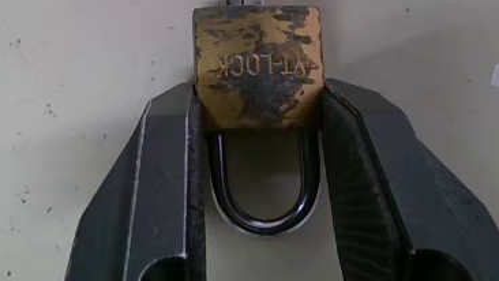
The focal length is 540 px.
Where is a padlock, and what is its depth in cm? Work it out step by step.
Position in the image: (258, 49)
Endpoints: (195, 83), (323, 79)
Size in the image = √((323 − 195)² + (83 − 79)²) = 128 px
True size ≈ 2.2 cm
Depth = focal length × true size / size in the image = 540 × 2.2 / 128 = 9.3 cm
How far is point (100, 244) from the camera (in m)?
0.063
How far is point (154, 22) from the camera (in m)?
0.107
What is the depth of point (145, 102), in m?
0.105
